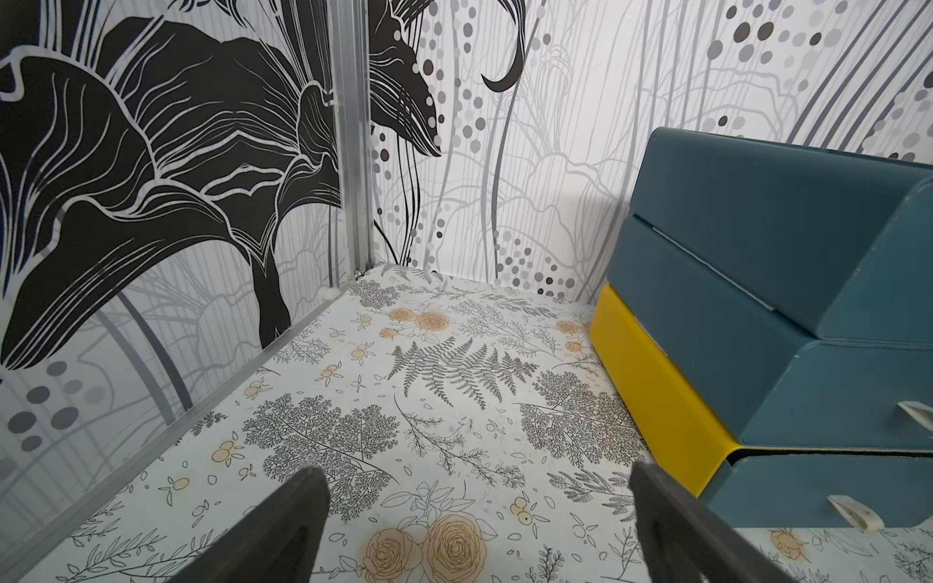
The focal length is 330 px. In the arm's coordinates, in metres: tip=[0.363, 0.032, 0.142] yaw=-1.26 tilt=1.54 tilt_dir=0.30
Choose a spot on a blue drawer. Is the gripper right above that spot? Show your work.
Blue drawer: pixel (811, 223)
Where the gripper would land: below the picture
Error right in the picture ≈ 0.167 m
Error up in the picture ≈ 0.103 m
Picture right, in the arm's axes = (cos(yaw), sin(yaw)) = (cos(-1.26), sin(-1.26)) = (0.306, -0.952)
Picture up, in the arm's axes = (-sin(yaw), cos(yaw)) = (0.952, 0.306)
Move = error right * picture right + error up * picture up = 0.167 * (0.306, -0.952) + 0.103 * (0.952, 0.306) = (0.149, -0.127) m
Target = tip + move = (0.363, 0.032) + (0.149, -0.127) = (0.512, -0.095) m
Distance to move = sqrt(0.149^2 + (-0.127)^2) = 0.196 m
Lined up (within 0.02 m)? 0.196 >= 0.02, so no
